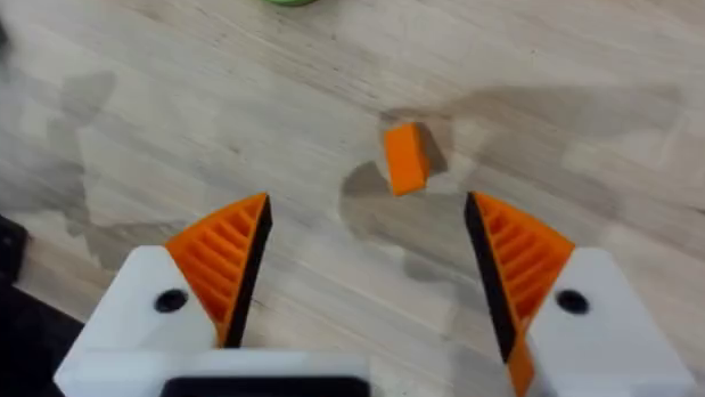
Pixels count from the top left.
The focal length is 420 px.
Question: Farther one, the point at (699, 145) or the point at (144, 201)?
Options: the point at (144, 201) | the point at (699, 145)
Answer: the point at (144, 201)

Question: The point at (78, 299) or the point at (344, 129), farther from camera?
Options: the point at (78, 299) | the point at (344, 129)
Answer: the point at (78, 299)

Question: what depth is the point at (655, 268) at
Options: 31.4 cm | 18.0 cm
Answer: 31.4 cm

Question: What depth would a depth sensor at the camera report for the point at (677, 78)?
Options: 29.0 cm | 18.3 cm
Answer: 29.0 cm

Question: What depth would a depth sensor at the camera report for the point at (297, 231)?
Options: 87.6 cm | 56.8 cm | 36.8 cm
Answer: 36.8 cm

Question: How far does the point at (297, 231) sit from the point at (655, 268)?
Options: 43.2 cm | 28.6 cm
Answer: 28.6 cm

